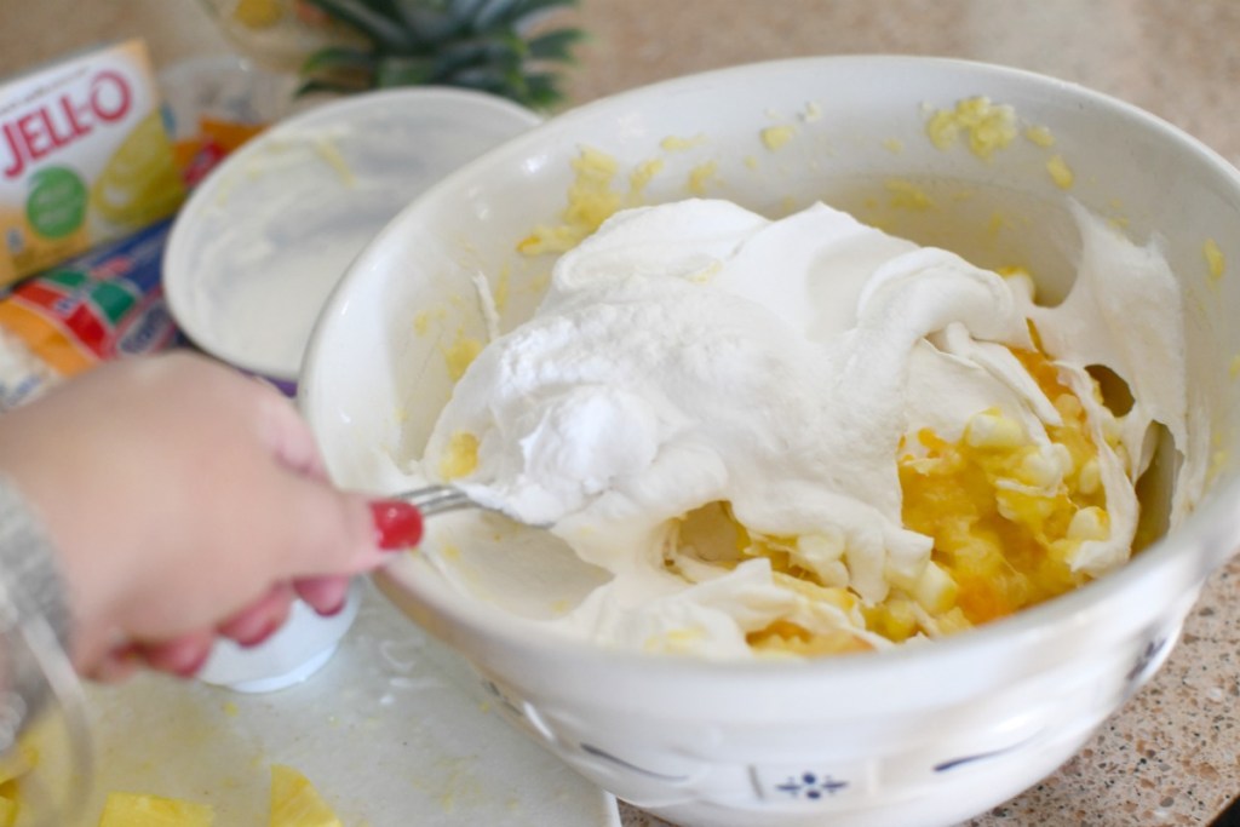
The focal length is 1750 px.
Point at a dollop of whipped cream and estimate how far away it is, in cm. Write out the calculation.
Position in the image: (793, 405)
Opposite edges: (428, 460), (1178, 349)
Apparent size = √((1178 − 428)² + (460 − 349)²) = 758 px
Actual size ≈ 20.0 cm
Distance = focal length × actual size / apparent size = 1750 × 20.0 / 758 = 46.2 cm
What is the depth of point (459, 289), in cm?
51.1
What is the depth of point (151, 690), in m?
0.52
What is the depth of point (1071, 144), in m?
0.50
